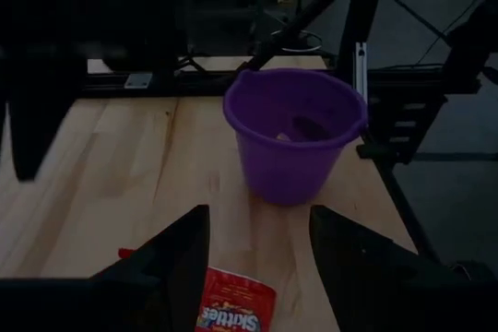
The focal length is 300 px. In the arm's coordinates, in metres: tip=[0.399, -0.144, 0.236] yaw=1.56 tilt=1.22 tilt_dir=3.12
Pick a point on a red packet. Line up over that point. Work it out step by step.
Red packet: pixel (235, 309)
Where the gripper would land: below the image
Gap right in the image ≈ -0.005 m
Gap up in the image ≈ 0.066 m
Image right, in the arm's axes = (cos(yaw), sin(yaw)) = (cos(1.56), sin(1.56)) = (0.011, 1.000)
Image up, in the arm's axes = (-sin(yaw), cos(yaw)) = (-1.000, 0.011)
Move = gap right × image right + gap up × image up = -0.005 × (0.011, 1.000) + 0.066 × (-1.000, 0.011) = (-0.066, -0.004) m
Goal = tip + move = (0.399, -0.144) + (-0.066, -0.004) = (0.333, -0.148) m
Distance to move = √((-0.066)² + (-0.004)²) = 0.066 m
Lined up before the move (within 0.02 m)? 0.066 ≥ 0.02, so no
